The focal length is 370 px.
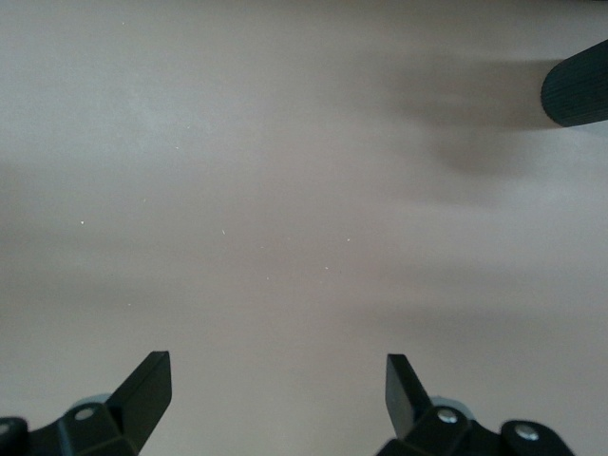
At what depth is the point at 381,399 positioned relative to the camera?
0.60 meters

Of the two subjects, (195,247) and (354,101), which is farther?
(195,247)

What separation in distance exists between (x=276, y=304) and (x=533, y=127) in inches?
18.41

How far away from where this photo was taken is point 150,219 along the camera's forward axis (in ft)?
1.86

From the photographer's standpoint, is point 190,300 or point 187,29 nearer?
point 187,29

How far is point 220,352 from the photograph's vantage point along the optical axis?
0.60 m

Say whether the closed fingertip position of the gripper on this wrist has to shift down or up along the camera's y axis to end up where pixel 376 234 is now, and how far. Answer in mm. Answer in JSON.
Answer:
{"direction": "up", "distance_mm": 53}

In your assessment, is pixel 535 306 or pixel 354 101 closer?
pixel 354 101

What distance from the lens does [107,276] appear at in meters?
0.58

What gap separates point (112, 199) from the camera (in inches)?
22.16

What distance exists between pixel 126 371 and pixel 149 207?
0.917 ft

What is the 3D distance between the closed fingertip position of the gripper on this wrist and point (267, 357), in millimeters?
461

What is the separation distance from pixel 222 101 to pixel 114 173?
199mm

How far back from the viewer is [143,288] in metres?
0.58

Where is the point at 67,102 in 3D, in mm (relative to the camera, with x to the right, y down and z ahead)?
(-355, -190, 543)

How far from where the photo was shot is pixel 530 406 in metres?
0.60

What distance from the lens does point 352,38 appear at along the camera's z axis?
52.2cm

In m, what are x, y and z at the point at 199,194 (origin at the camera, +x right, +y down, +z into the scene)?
(-0.163, -0.054, 0.559)

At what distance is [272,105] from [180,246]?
0.839ft

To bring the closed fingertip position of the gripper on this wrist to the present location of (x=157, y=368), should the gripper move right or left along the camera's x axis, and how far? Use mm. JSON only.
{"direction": "left", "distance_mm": 45}

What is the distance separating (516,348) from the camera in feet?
1.92

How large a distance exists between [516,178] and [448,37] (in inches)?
8.96

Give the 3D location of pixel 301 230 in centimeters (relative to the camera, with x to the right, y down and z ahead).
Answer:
(-0.7, 0.1, 56.5)

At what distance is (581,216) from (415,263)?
26.0cm

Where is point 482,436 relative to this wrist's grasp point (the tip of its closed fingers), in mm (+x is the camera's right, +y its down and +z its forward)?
(60, -1, -61)
